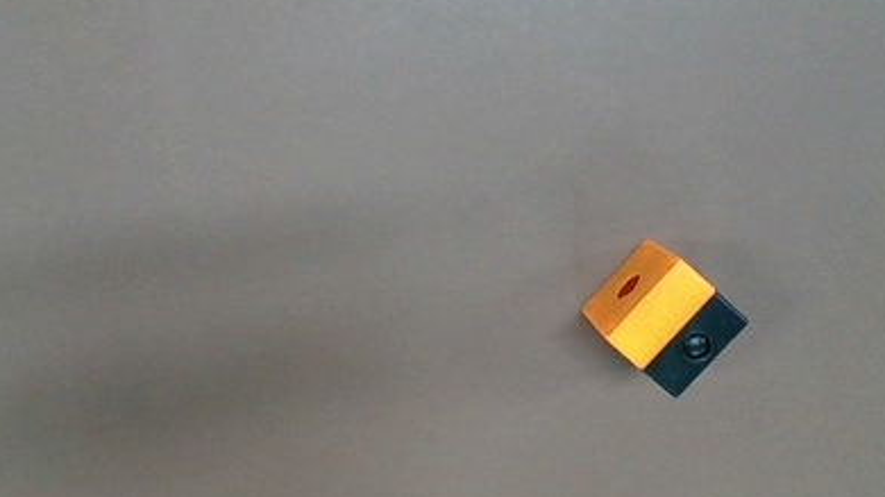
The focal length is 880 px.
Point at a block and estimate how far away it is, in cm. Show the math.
Position in the image: (668, 321)
Endpoints: (615, 271), (711, 361)
Span in the image = sqrt((711 - 615)^2 + (361 - 271)^2) = 132 px
True span ≈ 9.0 cm
Distance from the camera = focal length * true span / span in the image = 880 * 9.0 / 132 = 60.0 cm
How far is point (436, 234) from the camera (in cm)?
62.8
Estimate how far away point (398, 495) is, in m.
0.662
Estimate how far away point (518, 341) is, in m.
0.643
